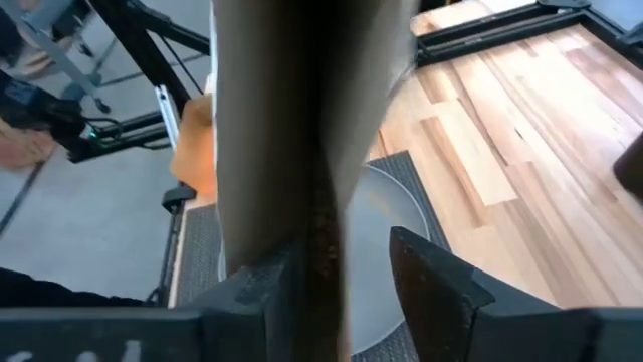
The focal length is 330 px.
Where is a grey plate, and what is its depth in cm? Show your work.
Pixel: (383, 207)
Endpoints: (387, 174), (387, 334)
Size in the image = 334 - 174 = 160 px
Physical size ≈ 20.4 cm
Depth = focal length · physical size / size in the image = 330 · 20.4 / 160 = 42.1 cm
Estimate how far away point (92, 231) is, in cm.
172.6
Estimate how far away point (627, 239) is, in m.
0.347
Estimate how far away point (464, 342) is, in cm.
6.2
